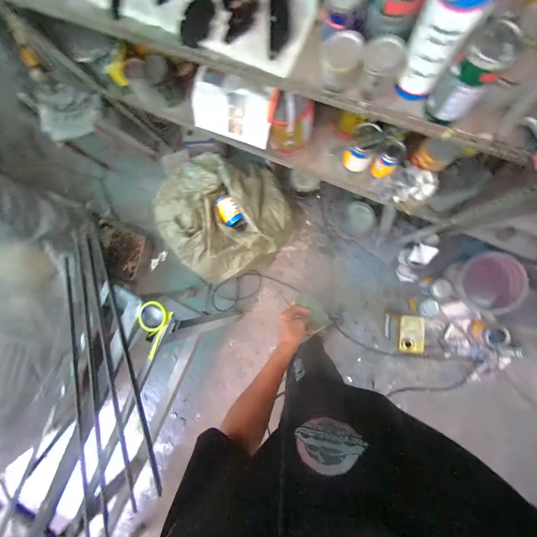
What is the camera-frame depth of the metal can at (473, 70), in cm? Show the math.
Edges: (516, 22), (430, 120)
True size across the view ≈ 21.8 cm
Size in the image = sqrt((516 - 430)^2 + (120 - 22)^2) = 130 px
Focal length ≈ 230 px
Depth = focal length * true size / size in the image = 230 * 21.8 / 130 = 38.6 cm
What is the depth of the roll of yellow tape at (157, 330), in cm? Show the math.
Edges: (172, 311), (149, 361)
True size across the view ≈ 17.2 cm
Size in the image = sqrt((172 - 149)^2 + (361 - 311)^2) = 55 px
Depth = focal length * true size / size in the image = 230 * 17.2 / 55 = 71.9 cm
